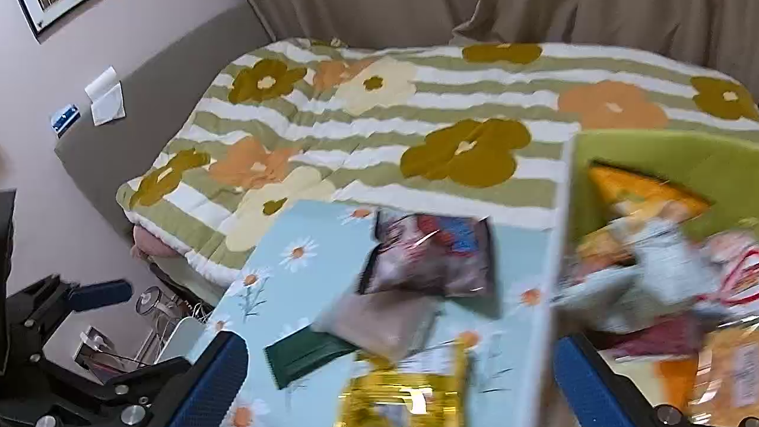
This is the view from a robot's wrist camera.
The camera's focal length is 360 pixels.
For the crisp packet located at [422, 252] versus the gold packet located at [415, 397], closer to the camera is the gold packet.
At its longest, the crisp packet located at [422, 252] measures roughly 10.8 cm.
To fit around the crisp packet located at [422, 252], the fingers should spread 7.1 cm.
